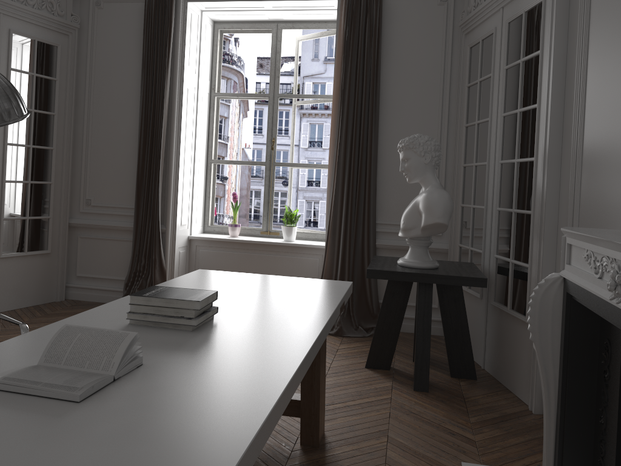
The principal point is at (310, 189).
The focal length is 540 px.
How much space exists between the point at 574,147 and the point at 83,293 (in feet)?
15.2

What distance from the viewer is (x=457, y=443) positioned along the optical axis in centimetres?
272

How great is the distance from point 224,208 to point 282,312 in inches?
262

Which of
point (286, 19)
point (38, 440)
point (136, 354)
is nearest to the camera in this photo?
point (38, 440)

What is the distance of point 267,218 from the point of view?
5.78 meters

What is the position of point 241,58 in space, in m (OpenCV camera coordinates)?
(-1.12, -2.12, 8.68)

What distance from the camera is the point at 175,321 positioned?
72.0 inches

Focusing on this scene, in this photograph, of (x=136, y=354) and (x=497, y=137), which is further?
(x=497, y=137)

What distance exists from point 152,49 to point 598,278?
14.8ft

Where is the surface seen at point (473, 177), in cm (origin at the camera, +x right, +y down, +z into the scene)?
(129, -9, 425)

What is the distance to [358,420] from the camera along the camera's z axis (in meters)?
2.93

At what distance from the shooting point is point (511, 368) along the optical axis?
3.49 meters

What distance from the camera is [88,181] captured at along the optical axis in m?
5.42

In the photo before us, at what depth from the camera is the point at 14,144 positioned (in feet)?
15.8

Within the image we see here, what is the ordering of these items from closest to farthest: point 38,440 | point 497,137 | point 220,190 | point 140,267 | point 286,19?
1. point 38,440
2. point 497,137
3. point 140,267
4. point 286,19
5. point 220,190

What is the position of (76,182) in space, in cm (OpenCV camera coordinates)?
(-238, -7, 545)

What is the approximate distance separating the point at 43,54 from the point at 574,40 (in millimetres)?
4504

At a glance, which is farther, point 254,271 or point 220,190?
point 220,190

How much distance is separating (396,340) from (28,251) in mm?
3506

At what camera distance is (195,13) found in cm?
545

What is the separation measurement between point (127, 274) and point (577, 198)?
4.08 metres

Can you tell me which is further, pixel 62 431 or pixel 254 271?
pixel 254 271

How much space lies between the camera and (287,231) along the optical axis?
17.9ft
